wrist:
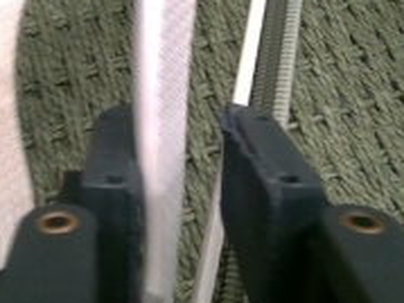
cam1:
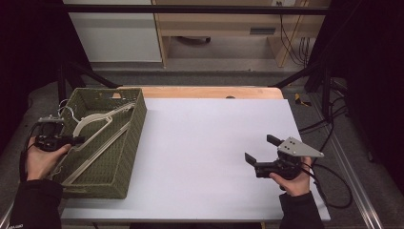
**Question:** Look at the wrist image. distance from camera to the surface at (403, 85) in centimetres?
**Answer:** 23.1 centimetres

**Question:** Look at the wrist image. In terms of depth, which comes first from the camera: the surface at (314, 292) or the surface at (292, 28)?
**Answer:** The surface at (314, 292)

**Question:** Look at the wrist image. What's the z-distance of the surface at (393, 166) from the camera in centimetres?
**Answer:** 21.7 centimetres

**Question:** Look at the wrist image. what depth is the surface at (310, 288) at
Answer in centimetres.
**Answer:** 8.1 centimetres

